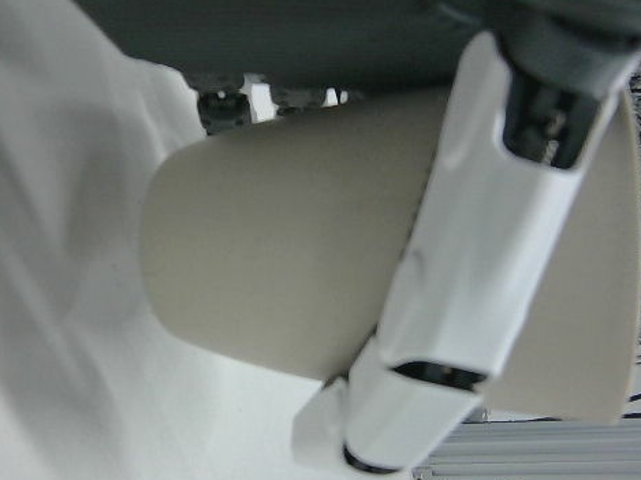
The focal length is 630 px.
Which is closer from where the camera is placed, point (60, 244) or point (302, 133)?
point (302, 133)

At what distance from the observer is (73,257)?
161 millimetres

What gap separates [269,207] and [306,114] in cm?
2.3

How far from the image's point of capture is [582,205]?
0.096 m

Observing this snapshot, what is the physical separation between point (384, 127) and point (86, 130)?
99mm

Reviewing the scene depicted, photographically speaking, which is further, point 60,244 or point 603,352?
point 60,244

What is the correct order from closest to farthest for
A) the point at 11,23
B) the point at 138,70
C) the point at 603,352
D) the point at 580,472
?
the point at 603,352 < the point at 11,23 < the point at 138,70 < the point at 580,472

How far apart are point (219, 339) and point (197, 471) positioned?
0.103 metres

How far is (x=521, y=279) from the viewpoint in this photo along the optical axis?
0.258ft

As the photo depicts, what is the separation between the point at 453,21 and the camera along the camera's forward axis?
0.079 meters

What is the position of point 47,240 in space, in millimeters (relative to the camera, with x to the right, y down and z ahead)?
(-66, 0, 151)

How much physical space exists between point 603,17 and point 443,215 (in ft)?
0.094

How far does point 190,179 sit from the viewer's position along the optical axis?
5.25 inches

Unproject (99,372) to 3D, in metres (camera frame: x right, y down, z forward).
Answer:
(-0.059, 0.035, 0.166)

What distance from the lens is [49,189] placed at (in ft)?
0.507

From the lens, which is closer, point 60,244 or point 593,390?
point 593,390

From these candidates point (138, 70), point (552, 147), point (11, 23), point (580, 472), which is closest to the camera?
point (552, 147)

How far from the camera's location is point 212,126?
0.167 metres

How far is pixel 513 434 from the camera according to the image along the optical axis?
0.672 metres

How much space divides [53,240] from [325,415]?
8.5 centimetres

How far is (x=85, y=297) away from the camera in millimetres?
164

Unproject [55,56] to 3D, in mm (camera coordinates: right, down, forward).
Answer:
(-69, -48, 163)

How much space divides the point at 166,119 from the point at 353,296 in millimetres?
136
